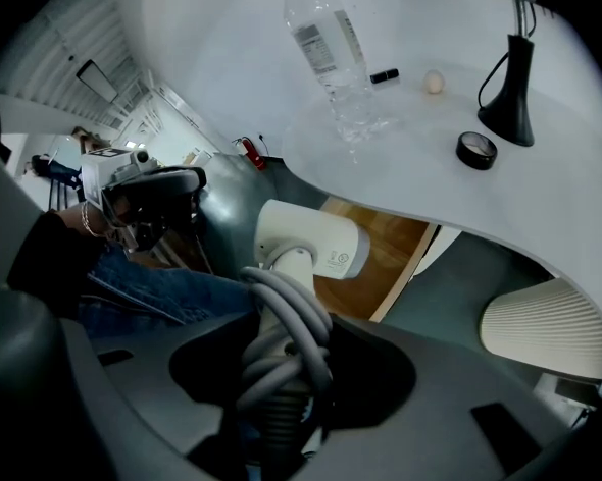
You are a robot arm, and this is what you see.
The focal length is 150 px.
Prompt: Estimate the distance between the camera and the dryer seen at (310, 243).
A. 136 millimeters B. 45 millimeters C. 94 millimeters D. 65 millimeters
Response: A.

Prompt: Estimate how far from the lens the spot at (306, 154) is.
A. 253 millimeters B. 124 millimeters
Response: A.

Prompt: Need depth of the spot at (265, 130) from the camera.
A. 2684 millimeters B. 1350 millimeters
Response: B.

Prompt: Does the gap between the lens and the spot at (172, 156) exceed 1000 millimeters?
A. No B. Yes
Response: B.

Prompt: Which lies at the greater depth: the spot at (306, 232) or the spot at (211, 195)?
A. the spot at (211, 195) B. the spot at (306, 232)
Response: A.

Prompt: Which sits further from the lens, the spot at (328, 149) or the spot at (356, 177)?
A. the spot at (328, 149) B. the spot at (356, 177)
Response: A.

